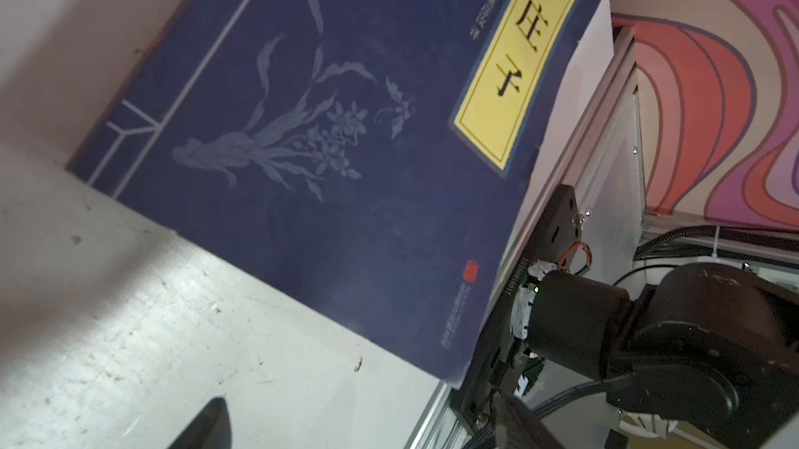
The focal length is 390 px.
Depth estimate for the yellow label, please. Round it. 17 cm.
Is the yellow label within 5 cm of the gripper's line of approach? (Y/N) N.
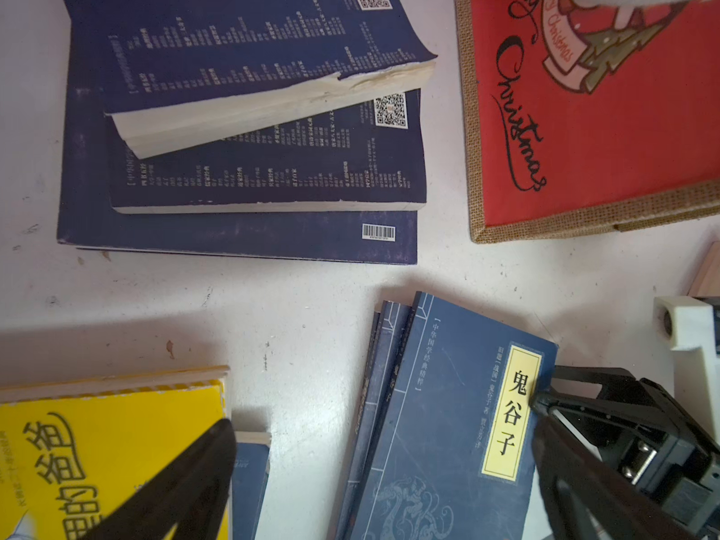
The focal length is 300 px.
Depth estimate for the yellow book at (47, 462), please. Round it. 14 cm.
